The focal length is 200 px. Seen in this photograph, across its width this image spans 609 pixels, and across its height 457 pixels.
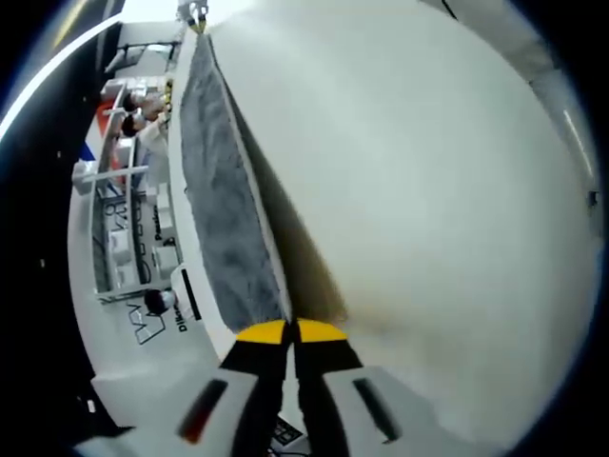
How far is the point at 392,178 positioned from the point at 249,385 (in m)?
0.105

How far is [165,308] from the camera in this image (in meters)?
1.621

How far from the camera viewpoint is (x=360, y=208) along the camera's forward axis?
0.104 meters

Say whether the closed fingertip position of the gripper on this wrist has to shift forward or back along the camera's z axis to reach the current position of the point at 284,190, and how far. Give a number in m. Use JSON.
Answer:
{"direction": "forward", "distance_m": 0.030}

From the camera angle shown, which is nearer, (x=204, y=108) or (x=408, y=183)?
(x=408, y=183)

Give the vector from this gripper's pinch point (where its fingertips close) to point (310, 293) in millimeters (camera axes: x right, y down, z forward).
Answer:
(10, -2, 25)

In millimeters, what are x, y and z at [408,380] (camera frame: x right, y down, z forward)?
(68, 95, 87)

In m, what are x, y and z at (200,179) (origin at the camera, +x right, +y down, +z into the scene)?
(-0.164, -0.082, 0.291)

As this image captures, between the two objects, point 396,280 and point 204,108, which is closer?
point 396,280

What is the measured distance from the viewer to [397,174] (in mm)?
84

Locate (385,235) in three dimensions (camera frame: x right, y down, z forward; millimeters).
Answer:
(42, 3, 95)

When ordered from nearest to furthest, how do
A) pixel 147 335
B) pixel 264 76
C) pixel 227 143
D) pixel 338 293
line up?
pixel 338 293 < pixel 264 76 < pixel 227 143 < pixel 147 335

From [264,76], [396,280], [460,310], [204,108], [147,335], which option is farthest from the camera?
[147,335]

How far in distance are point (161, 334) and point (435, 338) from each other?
2.850m

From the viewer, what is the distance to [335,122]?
10.6 cm

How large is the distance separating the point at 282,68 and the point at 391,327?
209 mm

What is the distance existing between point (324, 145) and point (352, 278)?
0.272 ft

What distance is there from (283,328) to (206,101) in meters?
0.336

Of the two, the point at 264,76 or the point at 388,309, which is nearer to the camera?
the point at 388,309

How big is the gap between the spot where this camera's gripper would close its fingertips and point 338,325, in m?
0.035

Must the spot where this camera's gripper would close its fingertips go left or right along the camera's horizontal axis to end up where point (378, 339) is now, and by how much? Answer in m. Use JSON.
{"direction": "right", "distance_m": 0.050}

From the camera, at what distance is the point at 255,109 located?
17.1cm

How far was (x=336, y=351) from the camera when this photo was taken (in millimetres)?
79

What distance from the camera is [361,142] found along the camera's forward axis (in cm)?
9.6

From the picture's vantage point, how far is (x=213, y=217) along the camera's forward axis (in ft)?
0.808

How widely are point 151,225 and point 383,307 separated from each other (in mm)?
2880

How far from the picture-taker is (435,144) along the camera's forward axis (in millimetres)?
66
